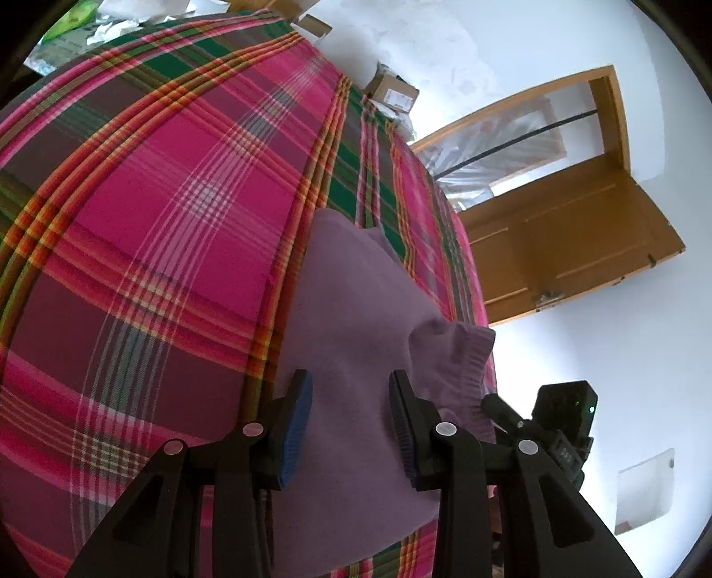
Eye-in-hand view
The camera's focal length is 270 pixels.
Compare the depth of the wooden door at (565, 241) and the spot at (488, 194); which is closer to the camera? the wooden door at (565, 241)
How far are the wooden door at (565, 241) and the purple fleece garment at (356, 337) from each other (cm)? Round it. around 176 centimetres
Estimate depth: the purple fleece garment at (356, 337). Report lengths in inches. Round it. around 6 inches
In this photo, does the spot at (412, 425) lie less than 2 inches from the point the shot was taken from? no
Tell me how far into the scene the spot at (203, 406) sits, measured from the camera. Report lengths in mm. around 102 millimetres
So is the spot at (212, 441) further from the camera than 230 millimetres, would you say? no
